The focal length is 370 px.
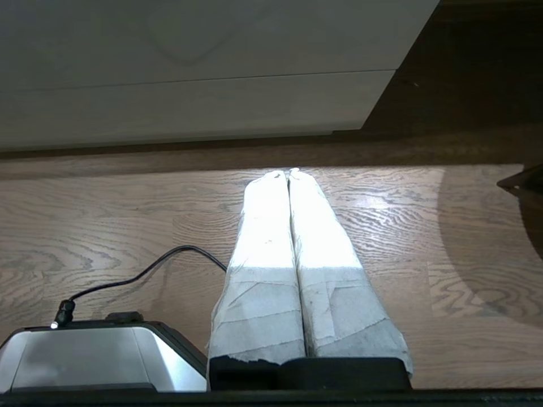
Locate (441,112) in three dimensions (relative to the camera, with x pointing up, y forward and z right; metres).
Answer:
(0.225, 0.924, 0.419)

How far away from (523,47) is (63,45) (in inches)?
41.45

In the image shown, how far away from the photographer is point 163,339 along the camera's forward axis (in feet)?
1.941

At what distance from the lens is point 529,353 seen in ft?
2.725

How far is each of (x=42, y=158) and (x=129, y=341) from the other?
59.3 centimetres

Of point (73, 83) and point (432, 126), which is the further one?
point (432, 126)

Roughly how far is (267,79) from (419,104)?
1.674 ft

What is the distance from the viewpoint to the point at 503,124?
919mm

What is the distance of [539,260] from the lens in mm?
865

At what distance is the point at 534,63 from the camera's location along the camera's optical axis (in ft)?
3.106

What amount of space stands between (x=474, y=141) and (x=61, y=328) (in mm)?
979

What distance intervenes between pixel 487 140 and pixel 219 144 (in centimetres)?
65.8

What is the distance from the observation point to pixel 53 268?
861mm

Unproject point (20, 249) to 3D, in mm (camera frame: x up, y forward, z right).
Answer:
(-114, 870, -625)

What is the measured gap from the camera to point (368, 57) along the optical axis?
0.537m

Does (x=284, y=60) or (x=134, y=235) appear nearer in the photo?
(x=284, y=60)

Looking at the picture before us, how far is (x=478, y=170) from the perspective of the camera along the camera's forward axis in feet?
2.953

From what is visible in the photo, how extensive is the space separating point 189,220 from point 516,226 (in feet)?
2.541

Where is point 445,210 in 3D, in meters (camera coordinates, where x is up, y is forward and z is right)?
(-0.016, 0.883, 0.410)

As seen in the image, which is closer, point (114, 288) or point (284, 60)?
point (284, 60)

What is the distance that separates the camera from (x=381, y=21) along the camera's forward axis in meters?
0.459
